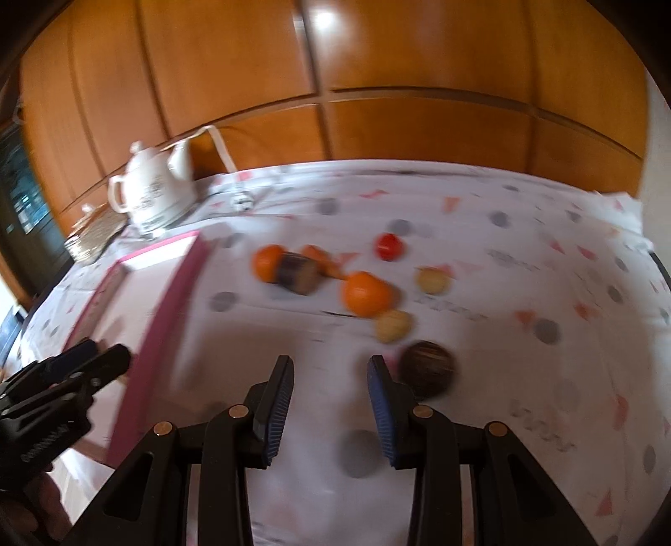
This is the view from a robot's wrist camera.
Operator: depth from camera for the spot at pixel x=273, y=132
[centimeters] Round it.
Robot: The camera is separated from the spot at pixel x=273, y=132 by 42 cm.
Operator: Which sits closer to the camera, the dark brown round fruit seen at x=427, y=368 or the small red tomato-like fruit seen at x=388, y=246, in this frame?
Robot: Out of the dark brown round fruit seen at x=427, y=368 and the small red tomato-like fruit seen at x=388, y=246, closest to the camera is the dark brown round fruit.
Operator: The spot at pixel x=410, y=289 — depth, in centimeters? Round it.
Robot: Seen from the camera, the spot at pixel x=410, y=289 lies at a depth of 23 cm.
Operator: Where along the depth axis is the spot at pixel x=322, y=345, counting from the camera, in centimeters? Round it.
Robot: Along the camera's viewing axis, the spot at pixel x=322, y=345 is 20 cm out.
Operator: Of the spot at pixel x=520, y=387 and the spot at pixel x=158, y=117, which sits deeper in the scene?
Robot: Between the spot at pixel x=158, y=117 and the spot at pixel x=520, y=387, the one that lies farther from the camera is the spot at pixel x=158, y=117.
